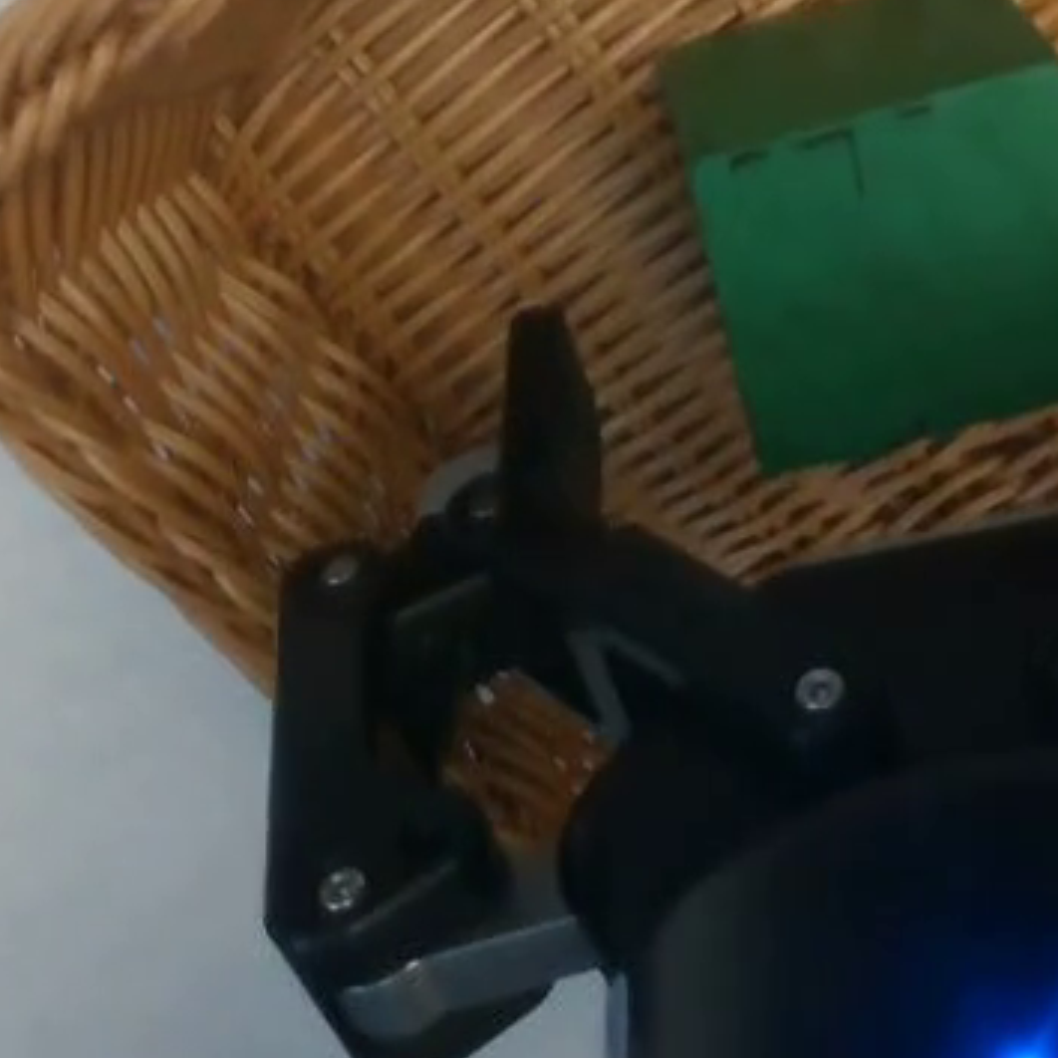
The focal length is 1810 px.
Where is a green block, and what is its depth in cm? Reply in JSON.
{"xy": [877, 141], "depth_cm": 23.2}
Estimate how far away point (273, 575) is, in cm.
27.8
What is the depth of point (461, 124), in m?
0.28
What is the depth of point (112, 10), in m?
0.22
